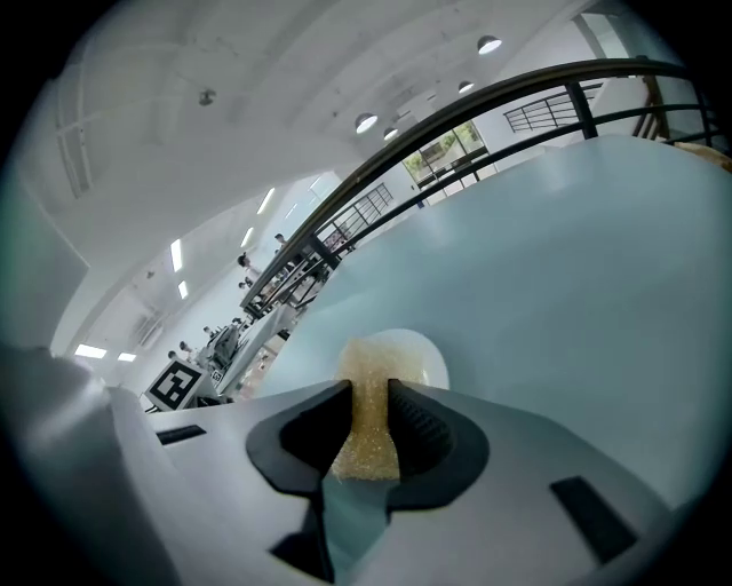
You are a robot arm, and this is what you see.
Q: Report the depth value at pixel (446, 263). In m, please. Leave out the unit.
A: 0.27
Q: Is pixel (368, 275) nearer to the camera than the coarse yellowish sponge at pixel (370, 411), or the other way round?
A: coarse yellowish sponge at pixel (370, 411)
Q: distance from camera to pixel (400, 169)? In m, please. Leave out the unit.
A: 4.89
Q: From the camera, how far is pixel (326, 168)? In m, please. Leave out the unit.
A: 3.41
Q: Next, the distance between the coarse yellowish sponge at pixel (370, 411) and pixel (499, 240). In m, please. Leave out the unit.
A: 0.28
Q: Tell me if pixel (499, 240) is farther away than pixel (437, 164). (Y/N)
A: N
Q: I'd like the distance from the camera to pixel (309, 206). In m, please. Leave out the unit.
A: 4.38
